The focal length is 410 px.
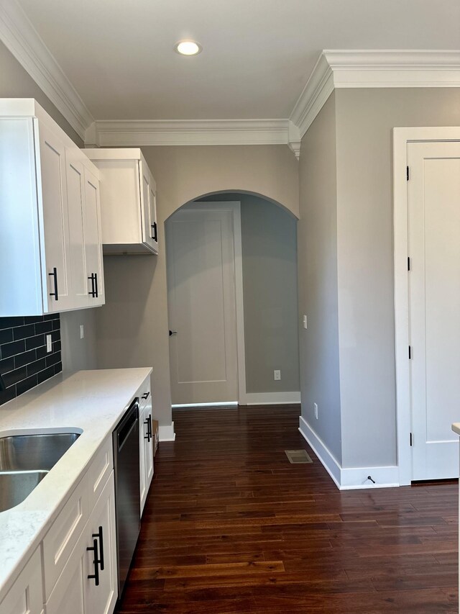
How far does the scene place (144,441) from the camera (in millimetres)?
2557

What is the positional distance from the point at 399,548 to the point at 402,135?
2486mm

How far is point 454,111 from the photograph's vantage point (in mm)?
2791

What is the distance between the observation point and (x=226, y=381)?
16.3 feet

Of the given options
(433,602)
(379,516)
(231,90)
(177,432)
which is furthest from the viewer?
(177,432)

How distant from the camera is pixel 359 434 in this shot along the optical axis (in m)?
2.81

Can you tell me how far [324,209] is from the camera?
3.03 m

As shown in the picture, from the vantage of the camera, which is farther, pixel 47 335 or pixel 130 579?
pixel 47 335

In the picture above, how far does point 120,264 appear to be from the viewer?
3.71 metres

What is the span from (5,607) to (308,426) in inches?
124

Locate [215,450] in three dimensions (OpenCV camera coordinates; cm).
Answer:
(-13, 124, 355)

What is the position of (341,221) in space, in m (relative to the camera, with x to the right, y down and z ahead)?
(0.74, -0.57, 2.76)

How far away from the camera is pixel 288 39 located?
2.44 m

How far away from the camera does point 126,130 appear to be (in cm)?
359

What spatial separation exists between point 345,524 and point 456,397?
3.87 ft

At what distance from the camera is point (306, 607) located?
70.2 inches

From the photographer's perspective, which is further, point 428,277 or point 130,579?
point 428,277

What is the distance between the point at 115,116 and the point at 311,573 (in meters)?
3.47

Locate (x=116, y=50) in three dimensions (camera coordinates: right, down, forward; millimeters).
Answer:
(-685, -1543, 2480)

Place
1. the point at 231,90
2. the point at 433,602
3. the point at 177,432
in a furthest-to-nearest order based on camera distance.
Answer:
the point at 177,432, the point at 231,90, the point at 433,602

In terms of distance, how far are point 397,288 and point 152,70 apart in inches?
86.0

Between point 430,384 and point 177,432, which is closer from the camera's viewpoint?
point 430,384

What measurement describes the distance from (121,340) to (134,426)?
5.66 feet
